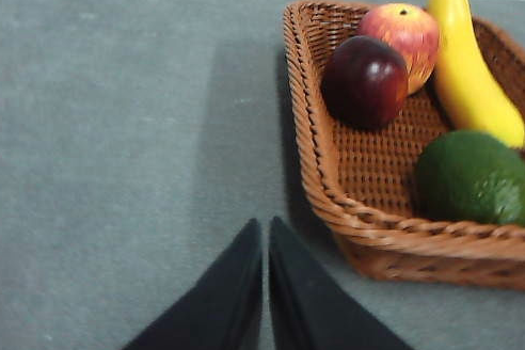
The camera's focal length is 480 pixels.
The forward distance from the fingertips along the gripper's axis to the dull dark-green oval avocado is 11.4 cm.
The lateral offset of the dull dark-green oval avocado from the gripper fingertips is 10.6 cm to the right.
